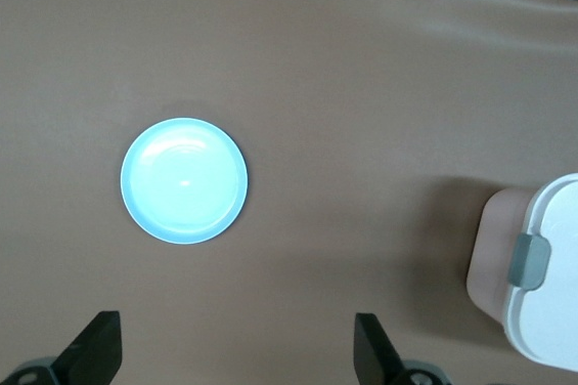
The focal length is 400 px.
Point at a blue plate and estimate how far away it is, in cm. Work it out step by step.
Pixel: (185, 180)
Endpoints: (120, 181), (248, 181)
Size in pixels = 248 - 120 = 128 px
Real size ≈ 18.7 cm
Distance from the camera = focal length × real size / size in pixels = 400 × 18.7 / 128 = 58.4 cm
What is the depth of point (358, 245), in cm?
61.9
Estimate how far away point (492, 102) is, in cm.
62.2
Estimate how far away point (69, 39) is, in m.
0.583
